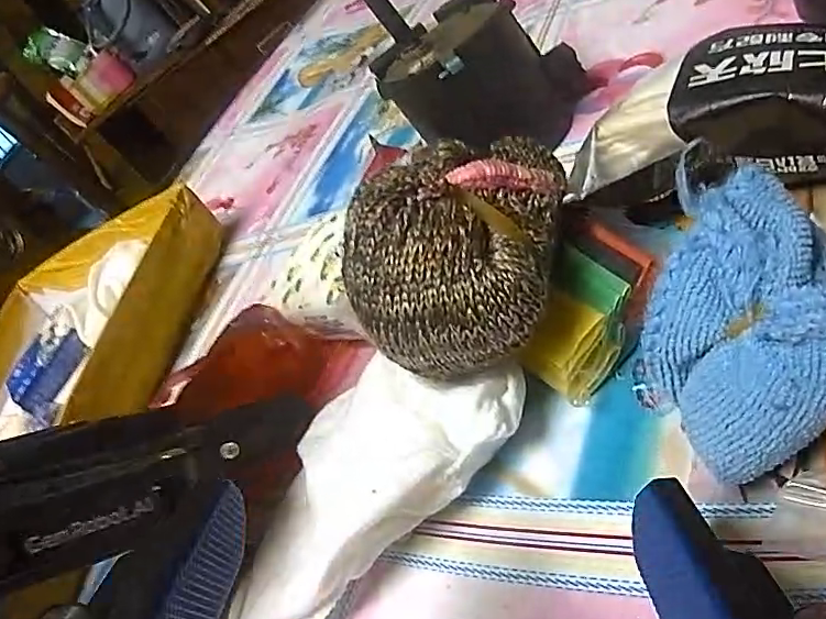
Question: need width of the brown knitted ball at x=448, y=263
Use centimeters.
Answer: ~5.1 centimeters

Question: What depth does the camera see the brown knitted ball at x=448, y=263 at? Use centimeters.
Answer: ~15.4 centimeters

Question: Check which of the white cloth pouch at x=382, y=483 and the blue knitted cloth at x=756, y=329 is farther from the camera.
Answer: The white cloth pouch

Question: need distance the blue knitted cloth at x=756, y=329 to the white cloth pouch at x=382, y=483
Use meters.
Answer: ~0.094 meters

